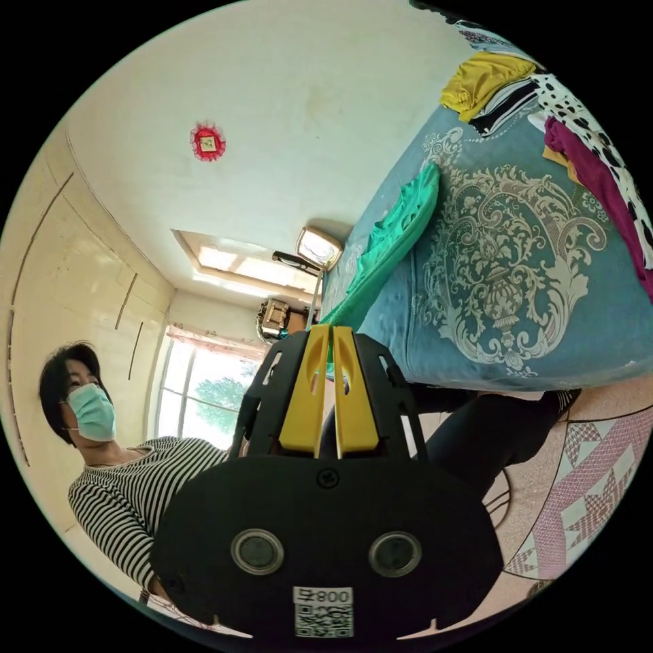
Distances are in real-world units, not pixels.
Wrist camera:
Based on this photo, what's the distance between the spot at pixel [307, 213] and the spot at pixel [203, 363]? It's about 404.8 cm.
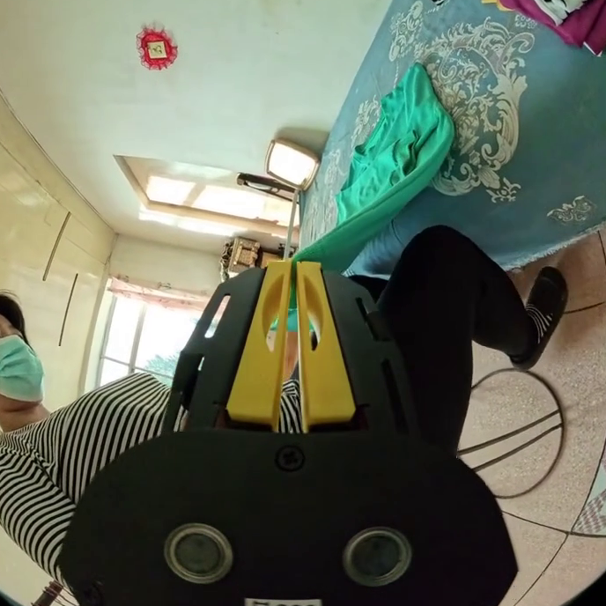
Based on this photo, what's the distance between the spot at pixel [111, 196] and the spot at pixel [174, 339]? It's about 264.1 cm.
